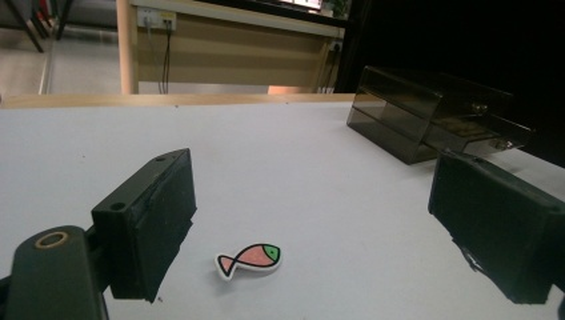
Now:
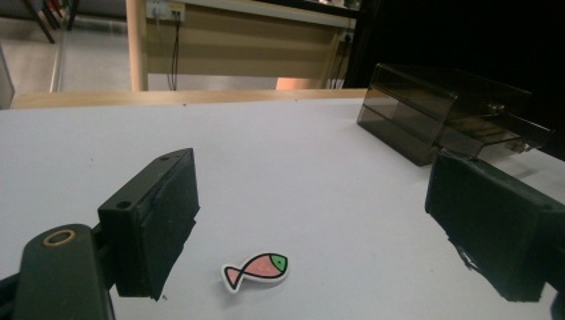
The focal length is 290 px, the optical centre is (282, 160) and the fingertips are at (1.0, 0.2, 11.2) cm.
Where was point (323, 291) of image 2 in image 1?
[315, 279]
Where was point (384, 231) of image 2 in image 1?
[375, 224]
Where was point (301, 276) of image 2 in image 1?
[294, 266]
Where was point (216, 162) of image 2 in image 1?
[209, 159]
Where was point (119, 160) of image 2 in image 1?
[111, 158]
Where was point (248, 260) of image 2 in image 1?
[241, 250]
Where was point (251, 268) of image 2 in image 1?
[244, 257]
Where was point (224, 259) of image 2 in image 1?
[218, 249]
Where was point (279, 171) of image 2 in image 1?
[271, 168]
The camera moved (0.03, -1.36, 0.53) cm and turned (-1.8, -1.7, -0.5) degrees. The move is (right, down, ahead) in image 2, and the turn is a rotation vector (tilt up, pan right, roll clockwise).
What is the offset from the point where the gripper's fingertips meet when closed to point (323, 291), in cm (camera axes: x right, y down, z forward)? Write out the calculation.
Same point in image 1: (315, 279)
Lens distortion: small
With the camera's turn undone = (315, 279) rotated by (1.8, 1.7, 0.5) degrees = (322, 269)
Disparity in y = 269 - 291 = -22 px
Pixels from centre = 269 - 160 = 109 px
Depth = (focal length × move down - pixels from centre × move ahead) / disparity = (290 × (-1.36) - 109 × 0.53) / (-22) = (-394.4 - 57.77) / (-22) = -452.17 / (-22) = 20.6 cm
Right of the camera = (x - centre x) × depth / focal length = (323 - 282) × 20.6 / 290 = 2.9 cm
Down from the camera = (y - centre y) × depth / focal length = (291 - 160) × 20.6 / 290 = 9.3 cm
From the fingertips = (right, down, depth) - fingertips = (2.9, 9.3, 20.6) - (1.0, 0.2, 11.2) = (1.9, 9.1, 9.4) cm
Is that point where the fingertips would close? no
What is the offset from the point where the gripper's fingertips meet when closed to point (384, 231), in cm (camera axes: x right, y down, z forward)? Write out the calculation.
Same point in image 1: (375, 224)
Lens distortion: small
With the camera's turn undone = (375, 224) rotated by (1.8, 1.7, 0.5) degrees = (383, 216)
Disparity in y = 216 - 231 = -15 px
Pixels from centre = 216 - 160 = 56 px
Depth = (focal length × move down - pixels from centre × move ahead) / disparity = (290 × (-1.36) - 56 × 0.53) / (-15) = (-394.4 - 29.68) / (-15) = -424.08 / (-15) = 28.3 cm
Right of the camera = (x - centre x) × depth / focal length = (384 - 282) × 28.3 / 290 = 10.0 cm
Down from the camera = (y - centre y) × depth / focal length = (231 - 160) × 28.3 / 290 = 6.9 cm
From the fingertips = (right, down, depth) - fingertips = (10.0, 6.9, 28.3) - (1.0, 0.2, 11.2) = (9.0, 6.7, 17.1) cm
Is that point where the fingertips would close? no
